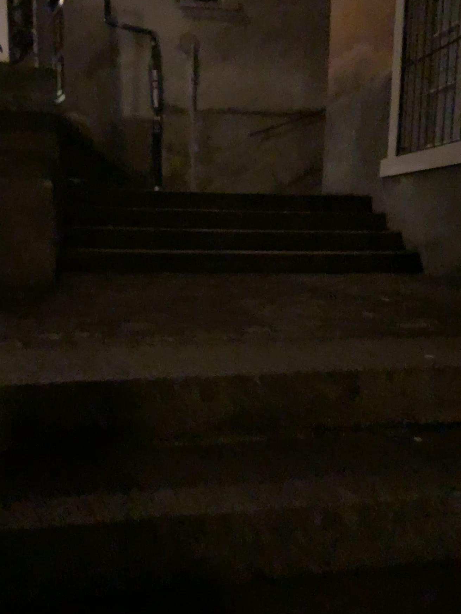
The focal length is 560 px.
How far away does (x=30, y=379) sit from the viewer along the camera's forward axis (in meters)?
1.28

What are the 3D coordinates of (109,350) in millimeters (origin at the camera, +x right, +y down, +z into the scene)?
(-330, 120, 1537)

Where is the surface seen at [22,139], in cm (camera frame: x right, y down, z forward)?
(-96, -77, 260)

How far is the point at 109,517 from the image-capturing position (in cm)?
104

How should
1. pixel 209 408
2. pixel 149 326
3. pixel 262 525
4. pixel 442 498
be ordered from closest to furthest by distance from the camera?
pixel 262 525 < pixel 442 498 < pixel 209 408 < pixel 149 326

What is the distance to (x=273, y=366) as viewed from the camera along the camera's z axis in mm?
1445

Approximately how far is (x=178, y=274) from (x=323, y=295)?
1168mm

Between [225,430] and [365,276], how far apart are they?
8.19ft

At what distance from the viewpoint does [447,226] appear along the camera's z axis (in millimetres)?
4029

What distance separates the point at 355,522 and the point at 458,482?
0.27 m

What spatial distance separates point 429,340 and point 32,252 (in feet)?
6.03

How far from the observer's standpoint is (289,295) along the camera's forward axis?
2.72m

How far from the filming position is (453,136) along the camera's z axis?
3985 mm

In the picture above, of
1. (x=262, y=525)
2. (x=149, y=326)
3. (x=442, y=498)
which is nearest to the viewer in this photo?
(x=262, y=525)

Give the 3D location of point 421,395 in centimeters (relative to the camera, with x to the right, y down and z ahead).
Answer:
(50, 23, 147)

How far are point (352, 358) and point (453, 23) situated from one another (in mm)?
3749

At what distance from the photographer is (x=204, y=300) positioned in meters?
2.49

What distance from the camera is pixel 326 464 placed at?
1265 mm

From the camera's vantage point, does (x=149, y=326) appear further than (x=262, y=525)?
Yes

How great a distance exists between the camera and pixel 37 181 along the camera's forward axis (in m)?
2.63

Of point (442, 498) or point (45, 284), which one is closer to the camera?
point (442, 498)

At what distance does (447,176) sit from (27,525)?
150 inches
